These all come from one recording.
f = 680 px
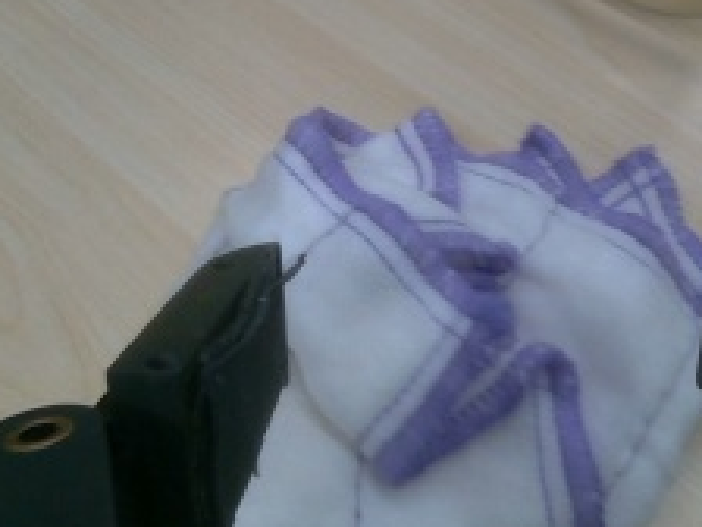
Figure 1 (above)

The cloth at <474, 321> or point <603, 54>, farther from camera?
point <603, 54>

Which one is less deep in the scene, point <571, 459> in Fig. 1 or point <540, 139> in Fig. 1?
point <571, 459> in Fig. 1

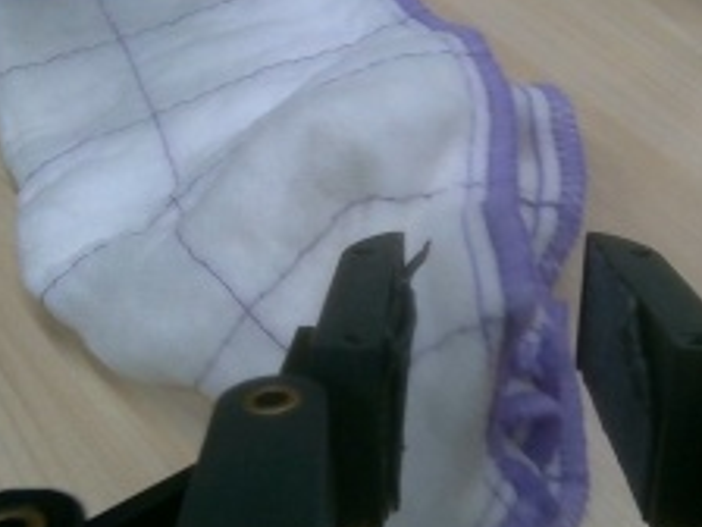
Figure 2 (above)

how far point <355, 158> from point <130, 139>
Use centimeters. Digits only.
8.3

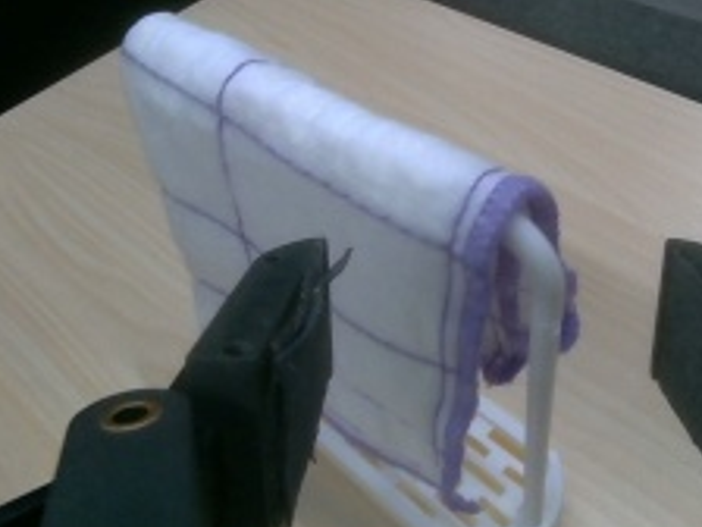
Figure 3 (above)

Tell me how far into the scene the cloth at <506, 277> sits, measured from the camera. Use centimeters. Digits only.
15.5

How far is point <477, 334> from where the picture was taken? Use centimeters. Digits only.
16.5

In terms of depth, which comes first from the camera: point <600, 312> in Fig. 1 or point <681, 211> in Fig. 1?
point <600, 312> in Fig. 1

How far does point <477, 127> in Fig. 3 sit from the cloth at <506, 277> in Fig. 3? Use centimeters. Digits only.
31.2

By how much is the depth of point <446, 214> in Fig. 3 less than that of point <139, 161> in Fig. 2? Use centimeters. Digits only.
5.5

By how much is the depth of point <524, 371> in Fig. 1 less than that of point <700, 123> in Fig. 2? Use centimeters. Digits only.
5.5

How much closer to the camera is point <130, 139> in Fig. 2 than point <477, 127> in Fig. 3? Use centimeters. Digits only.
23.9

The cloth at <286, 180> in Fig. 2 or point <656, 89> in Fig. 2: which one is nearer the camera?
cloth at <286, 180> in Fig. 2

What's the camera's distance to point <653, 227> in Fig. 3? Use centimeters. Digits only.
37.1

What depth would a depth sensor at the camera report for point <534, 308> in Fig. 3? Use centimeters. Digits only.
15.6

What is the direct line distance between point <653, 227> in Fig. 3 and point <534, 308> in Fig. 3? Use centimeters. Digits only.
25.3

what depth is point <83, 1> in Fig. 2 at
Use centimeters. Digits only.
24.8

